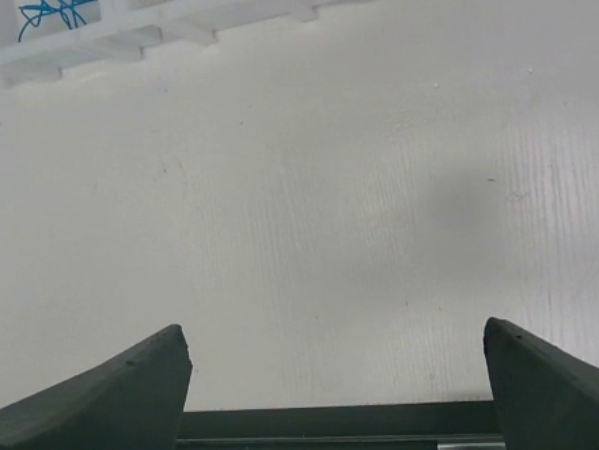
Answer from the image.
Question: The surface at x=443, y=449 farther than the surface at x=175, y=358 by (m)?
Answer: 0.303 meters

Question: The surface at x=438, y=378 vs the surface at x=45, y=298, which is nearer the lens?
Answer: the surface at x=438, y=378

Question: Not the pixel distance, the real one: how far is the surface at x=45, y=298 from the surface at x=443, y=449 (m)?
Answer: 0.418 meters

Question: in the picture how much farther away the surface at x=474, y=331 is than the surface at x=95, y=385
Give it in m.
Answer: 0.322 meters

